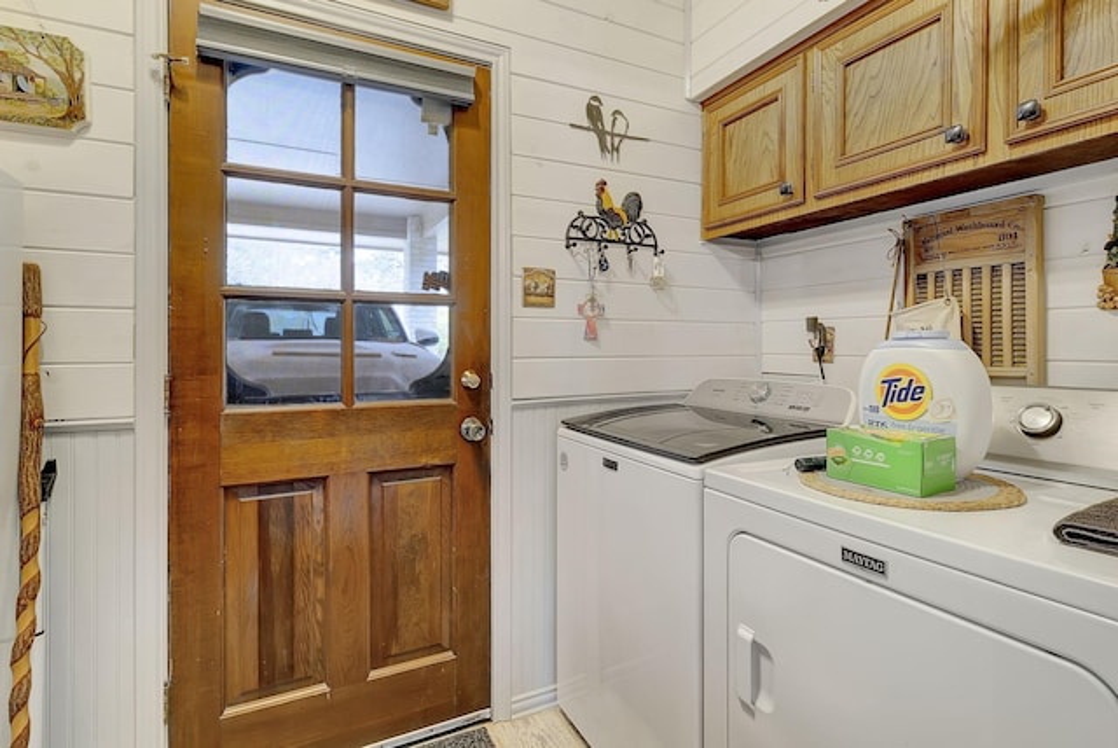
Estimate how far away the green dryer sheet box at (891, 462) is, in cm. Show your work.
Edges: (825, 457), (956, 468)
Actual span ≈ 24.1 cm
Apparent span = sqrt((956 - 825)^2 + (468 - 457)^2) = 131 px
Focal length ≈ 540 px
Depth = focal length * actual span / apparent span = 540 * 24.1 / 131 = 99.3 cm
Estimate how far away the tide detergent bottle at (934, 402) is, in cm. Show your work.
Edges: (958, 339), (958, 480)
Actual span ≈ 27.2 cm
Apparent span = 480 - 339 = 141 px
Depth = focal length * actual span / apparent span = 540 * 27.2 / 141 = 104.2 cm
